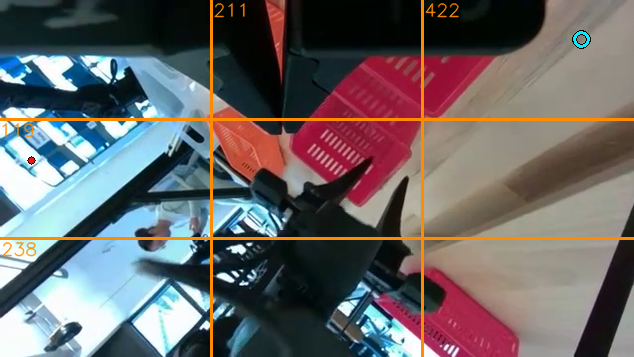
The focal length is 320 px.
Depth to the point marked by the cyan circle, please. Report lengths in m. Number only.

0.2

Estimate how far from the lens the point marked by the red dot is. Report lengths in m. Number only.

3.4

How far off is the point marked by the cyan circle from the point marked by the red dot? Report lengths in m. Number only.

4.5

